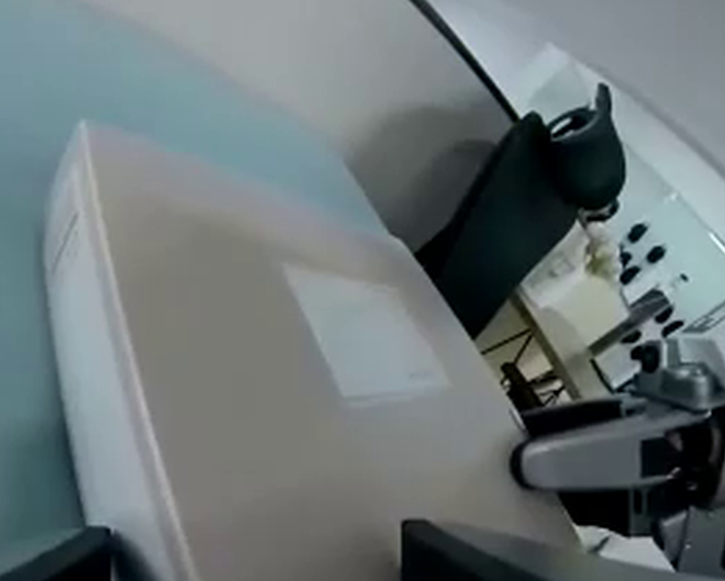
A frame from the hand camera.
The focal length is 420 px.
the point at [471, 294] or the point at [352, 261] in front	point at [352, 261]
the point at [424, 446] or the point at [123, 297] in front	point at [123, 297]
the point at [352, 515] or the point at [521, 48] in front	point at [352, 515]
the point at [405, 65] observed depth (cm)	63.7
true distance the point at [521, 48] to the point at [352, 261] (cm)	458.3
